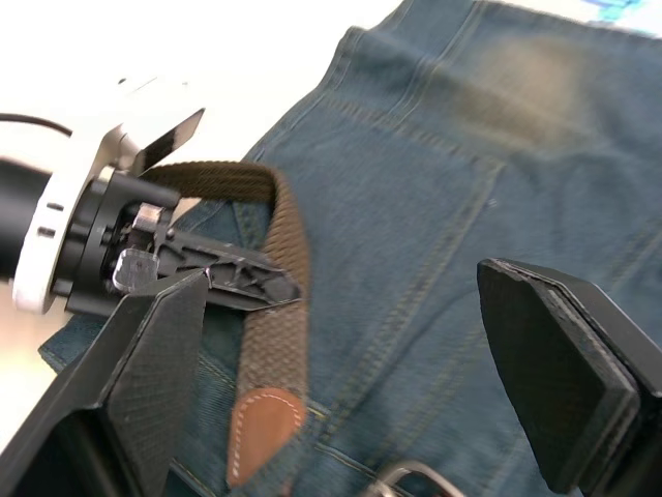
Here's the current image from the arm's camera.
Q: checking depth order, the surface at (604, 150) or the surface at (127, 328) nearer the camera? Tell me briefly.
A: I'd say the surface at (127, 328).
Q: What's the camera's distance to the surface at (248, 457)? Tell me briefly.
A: That's 18.1 centimeters.
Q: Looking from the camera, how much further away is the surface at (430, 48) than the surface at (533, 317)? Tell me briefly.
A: Close to 26.4 centimeters.
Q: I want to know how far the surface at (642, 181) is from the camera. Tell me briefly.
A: Approximately 23.7 centimeters.
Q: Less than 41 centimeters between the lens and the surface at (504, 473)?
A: yes
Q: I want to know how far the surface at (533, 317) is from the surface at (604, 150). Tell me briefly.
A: Roughly 23.6 centimeters.
